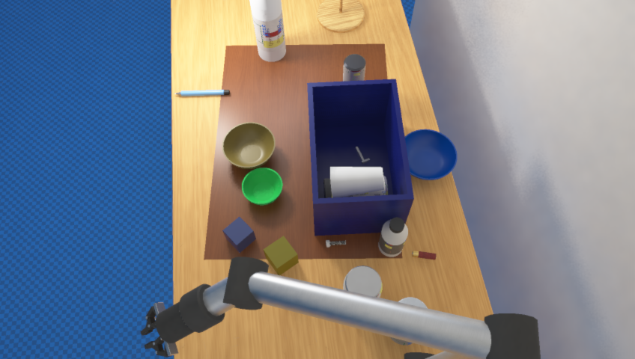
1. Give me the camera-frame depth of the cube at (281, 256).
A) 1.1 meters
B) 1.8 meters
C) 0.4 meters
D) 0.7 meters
A
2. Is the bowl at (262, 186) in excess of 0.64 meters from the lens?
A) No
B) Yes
B
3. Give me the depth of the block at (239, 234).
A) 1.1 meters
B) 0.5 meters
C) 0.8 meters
A
